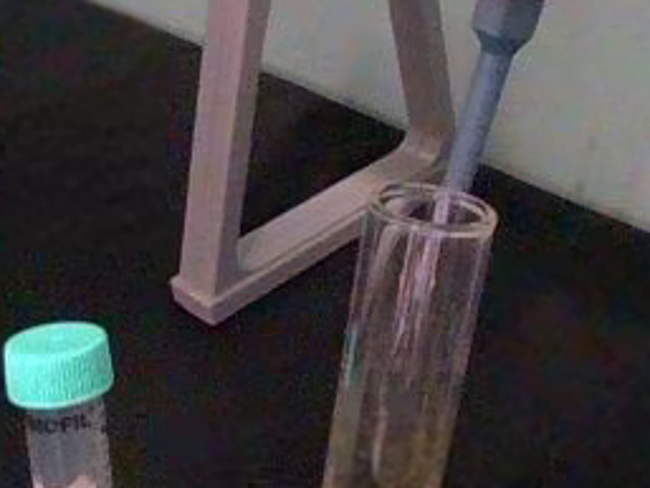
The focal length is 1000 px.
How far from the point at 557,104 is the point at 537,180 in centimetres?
4.3

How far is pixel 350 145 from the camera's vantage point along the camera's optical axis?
20.56 inches

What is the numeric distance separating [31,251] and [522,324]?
0.711 ft

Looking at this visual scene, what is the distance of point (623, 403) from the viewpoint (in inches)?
14.17

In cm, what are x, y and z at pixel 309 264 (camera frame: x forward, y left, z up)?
(43.4, 0.7, -0.9)

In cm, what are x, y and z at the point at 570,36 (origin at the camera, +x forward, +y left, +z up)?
(43.5, -10.8, 9.1)

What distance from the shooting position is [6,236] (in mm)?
457

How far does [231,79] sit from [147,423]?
0.420 ft

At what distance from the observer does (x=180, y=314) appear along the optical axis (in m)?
0.41

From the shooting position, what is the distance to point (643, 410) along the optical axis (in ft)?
1.17

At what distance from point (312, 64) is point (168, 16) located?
0.437 ft

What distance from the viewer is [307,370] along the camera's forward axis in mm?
381

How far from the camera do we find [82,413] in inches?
7.99

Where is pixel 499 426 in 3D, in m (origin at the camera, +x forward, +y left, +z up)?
(0.354, -0.062, -0.064)

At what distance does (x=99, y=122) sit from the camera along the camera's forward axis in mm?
545

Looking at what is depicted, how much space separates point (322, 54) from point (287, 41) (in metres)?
0.03

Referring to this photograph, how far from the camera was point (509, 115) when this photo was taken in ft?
1.57
